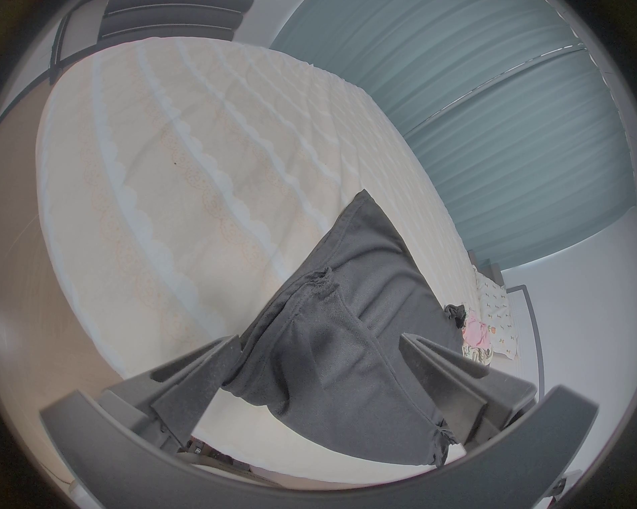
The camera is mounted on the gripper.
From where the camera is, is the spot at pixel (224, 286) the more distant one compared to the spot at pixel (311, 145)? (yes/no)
no
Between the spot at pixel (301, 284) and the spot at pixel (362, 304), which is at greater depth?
spot at pixel (362, 304)
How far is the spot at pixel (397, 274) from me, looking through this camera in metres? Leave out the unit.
0.273
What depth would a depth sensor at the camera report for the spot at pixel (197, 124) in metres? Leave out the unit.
0.135
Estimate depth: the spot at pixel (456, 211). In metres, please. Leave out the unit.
1.317
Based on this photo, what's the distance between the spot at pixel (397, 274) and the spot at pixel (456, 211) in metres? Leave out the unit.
1.597
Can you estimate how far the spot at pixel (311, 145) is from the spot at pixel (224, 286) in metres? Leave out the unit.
0.237
